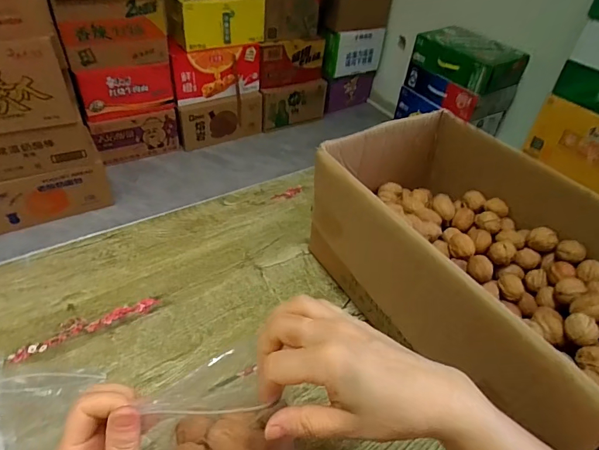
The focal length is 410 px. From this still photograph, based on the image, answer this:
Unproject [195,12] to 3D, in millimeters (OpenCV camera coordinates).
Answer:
(-416, -850, 1646)

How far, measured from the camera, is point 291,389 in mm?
373

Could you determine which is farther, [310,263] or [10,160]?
[10,160]

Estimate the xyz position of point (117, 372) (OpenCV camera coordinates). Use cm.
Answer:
(-20.4, 16.5, 46.1)

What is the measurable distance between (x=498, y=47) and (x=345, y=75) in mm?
789

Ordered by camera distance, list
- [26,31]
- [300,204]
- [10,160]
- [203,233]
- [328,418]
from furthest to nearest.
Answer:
1. [10,160]
2. [26,31]
3. [300,204]
4. [203,233]
5. [328,418]

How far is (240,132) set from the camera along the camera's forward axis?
2.010 m

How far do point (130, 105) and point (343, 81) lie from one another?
110.0 cm

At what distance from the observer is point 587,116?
3.918 feet

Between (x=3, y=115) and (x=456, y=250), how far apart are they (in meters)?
1.357

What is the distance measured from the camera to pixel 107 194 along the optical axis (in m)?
1.539

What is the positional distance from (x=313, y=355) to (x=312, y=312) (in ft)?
0.137

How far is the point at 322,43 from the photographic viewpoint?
2.013 meters

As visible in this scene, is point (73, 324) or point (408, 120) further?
point (408, 120)

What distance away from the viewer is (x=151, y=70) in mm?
1670

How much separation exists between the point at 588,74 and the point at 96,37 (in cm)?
161.9

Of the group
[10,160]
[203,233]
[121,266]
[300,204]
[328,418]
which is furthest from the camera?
[10,160]

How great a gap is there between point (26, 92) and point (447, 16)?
1.821 m

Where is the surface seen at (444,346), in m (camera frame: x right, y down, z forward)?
(0.138, 0.115, 0.390)

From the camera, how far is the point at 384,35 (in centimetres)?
212.3

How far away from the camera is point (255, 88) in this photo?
1.937 m

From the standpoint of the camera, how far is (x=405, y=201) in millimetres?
585

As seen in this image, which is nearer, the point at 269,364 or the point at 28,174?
the point at 269,364
